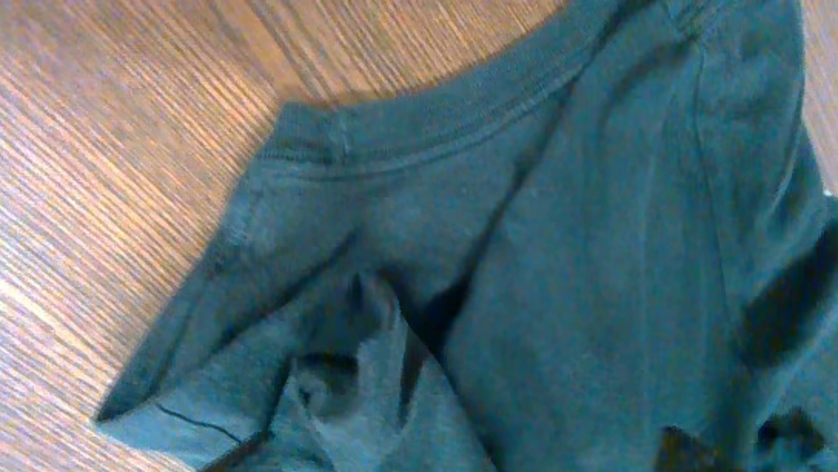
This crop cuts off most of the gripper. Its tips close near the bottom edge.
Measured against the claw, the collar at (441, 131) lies left.
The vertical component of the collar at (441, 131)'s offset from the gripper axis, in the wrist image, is 0.04 metres up.
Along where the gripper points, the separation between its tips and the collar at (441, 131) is 0.12 metres.
